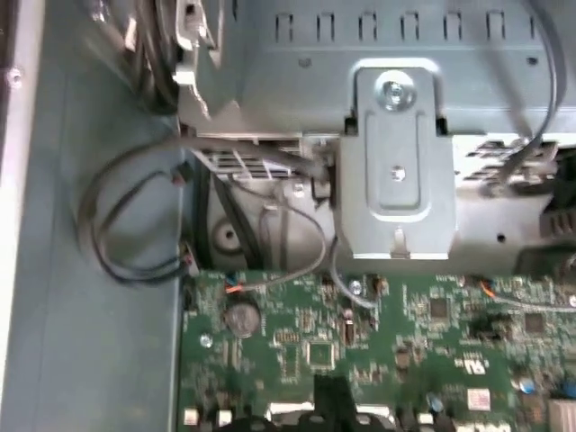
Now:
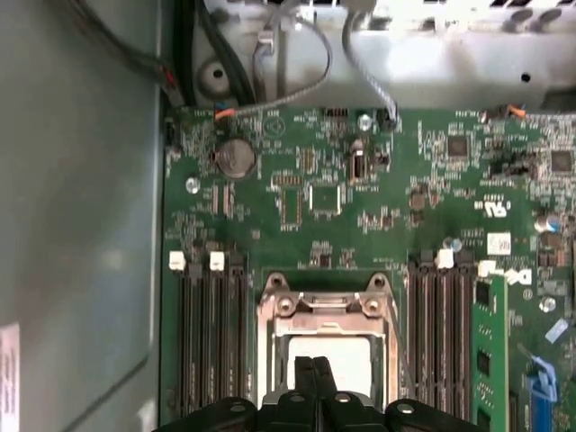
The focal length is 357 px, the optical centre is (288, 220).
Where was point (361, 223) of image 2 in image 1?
[352, 378]
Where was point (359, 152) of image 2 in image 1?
[350, 321]
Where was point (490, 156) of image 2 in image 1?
[468, 317]
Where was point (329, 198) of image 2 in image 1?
[324, 354]
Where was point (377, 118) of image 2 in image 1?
[367, 282]
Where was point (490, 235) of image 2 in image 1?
[470, 391]
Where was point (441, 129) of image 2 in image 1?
[423, 292]
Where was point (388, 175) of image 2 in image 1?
[376, 334]
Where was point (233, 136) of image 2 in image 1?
[241, 298]
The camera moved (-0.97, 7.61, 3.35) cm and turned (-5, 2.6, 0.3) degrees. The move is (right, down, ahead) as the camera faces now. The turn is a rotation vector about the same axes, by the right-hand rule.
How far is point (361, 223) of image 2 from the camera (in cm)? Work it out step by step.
Same point in image 1: (352, 378)
Lens distortion: small
Corrected for the turn = (352, 378) rotated by (5, -2.6, -0.3) degrees = (334, 341)
Disparity in y = 341 - 223 = 118 px
Pixels from centre = 341 - 220 = 121 px
Depth = (focal length * move down - pixels from centre * move ahead) / disparity = (357 * 7.61 - 121 * 3.35) / 118 = (2716.77 - 405.35) / 118 = 2311.42 / 118 = 19.6 cm
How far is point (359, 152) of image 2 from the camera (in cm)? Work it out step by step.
Same point in image 1: (350, 321)
Lens distortion: small
Corrected for the turn = (350, 321) rotated by (5, -2.6, -0.3) degrees = (333, 287)
Disparity in y = 287 - 152 = 135 px
Pixels from centre = 287 - 220 = 67 px
Depth = (focal length * move down - pixels from centre * move ahead) / disparity = (357 * 7.61 - 67 * 3.35) / 135 = (2716.77 - 224.45) / 135 = 2492.32 / 135 = 18.5 cm
